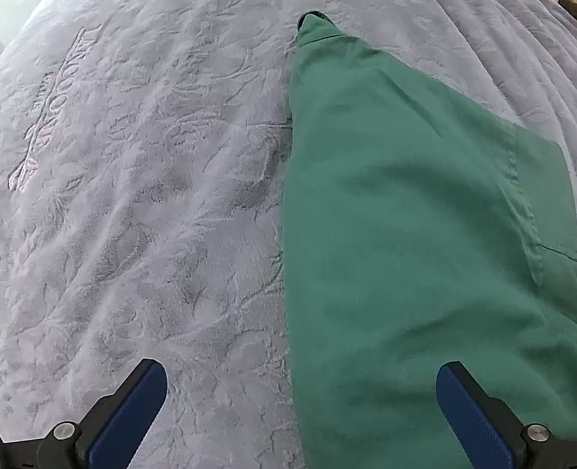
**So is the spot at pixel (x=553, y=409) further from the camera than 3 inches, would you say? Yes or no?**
Yes

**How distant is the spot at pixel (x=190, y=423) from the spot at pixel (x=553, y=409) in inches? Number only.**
10.9

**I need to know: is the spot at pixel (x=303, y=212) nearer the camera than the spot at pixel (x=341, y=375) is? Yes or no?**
No

